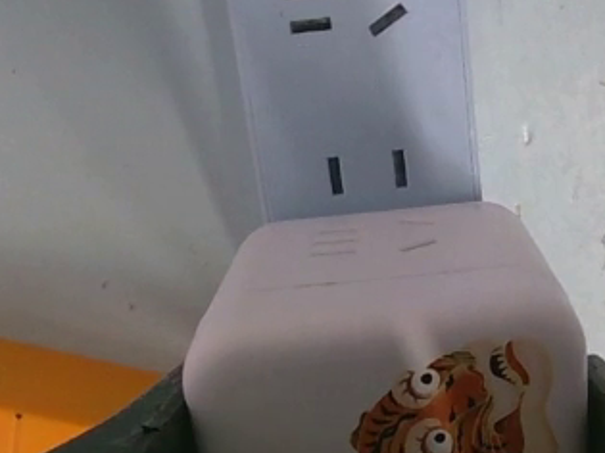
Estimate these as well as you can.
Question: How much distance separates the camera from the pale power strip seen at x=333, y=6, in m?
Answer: 0.155 m.

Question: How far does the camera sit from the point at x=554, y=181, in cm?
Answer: 18.6 cm.

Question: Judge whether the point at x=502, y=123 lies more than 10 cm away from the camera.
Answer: Yes.

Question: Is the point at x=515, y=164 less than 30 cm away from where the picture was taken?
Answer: Yes.

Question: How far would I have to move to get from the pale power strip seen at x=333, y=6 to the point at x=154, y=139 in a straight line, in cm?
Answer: 5.8 cm.

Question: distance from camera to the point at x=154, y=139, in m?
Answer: 0.194 m.

